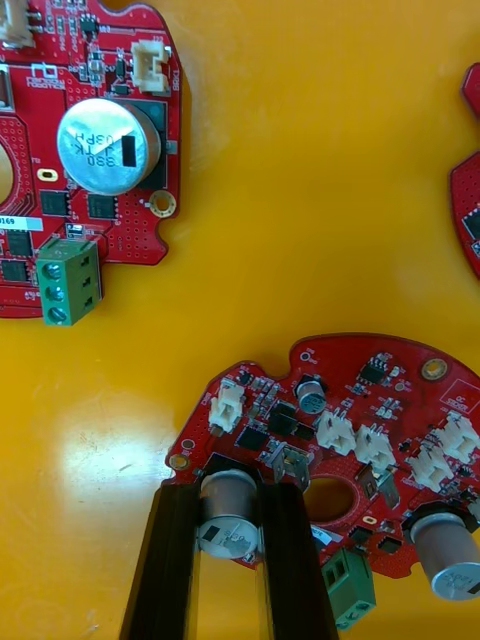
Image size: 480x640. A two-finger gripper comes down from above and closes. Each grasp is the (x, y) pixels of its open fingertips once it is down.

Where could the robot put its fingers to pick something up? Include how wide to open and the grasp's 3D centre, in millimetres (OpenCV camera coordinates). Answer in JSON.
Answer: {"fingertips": [[13, 276], [139, 283]], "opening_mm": 31, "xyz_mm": [-36, -7, 91]}

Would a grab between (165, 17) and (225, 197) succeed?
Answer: No

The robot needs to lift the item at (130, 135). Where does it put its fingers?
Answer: [[113, 33], [135, 238]]

